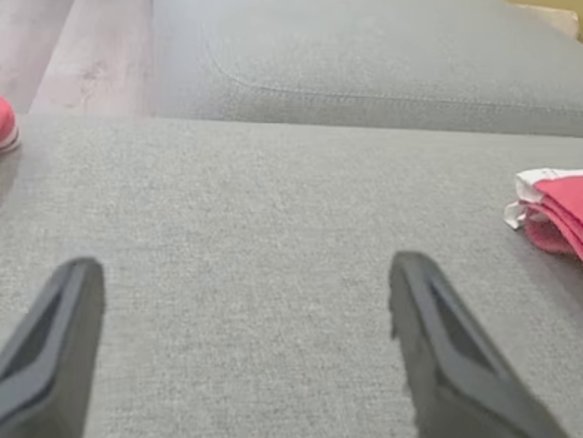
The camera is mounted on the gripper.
The distance between the lens and the point at [91, 74] is 65.8 inches.
The distance between the lens and the point at [85, 76] is 64.8 inches.
From the lens, the point at [129, 299] is about 12.0 inches away.
In this photo, of the point at [218, 152] and the point at [560, 43], the one closer to the camera is the point at [218, 152].
